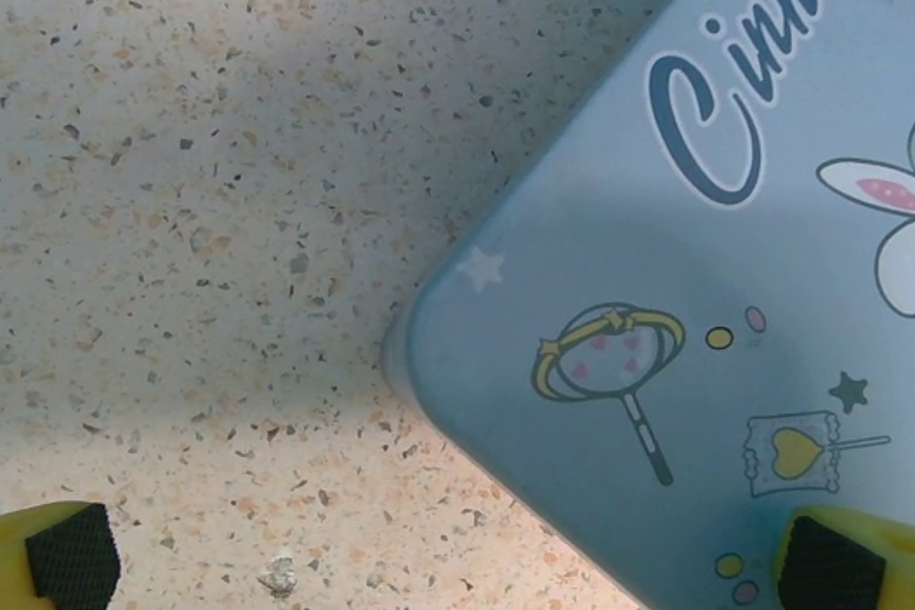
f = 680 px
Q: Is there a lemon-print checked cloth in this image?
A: no
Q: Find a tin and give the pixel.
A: <710, 311>
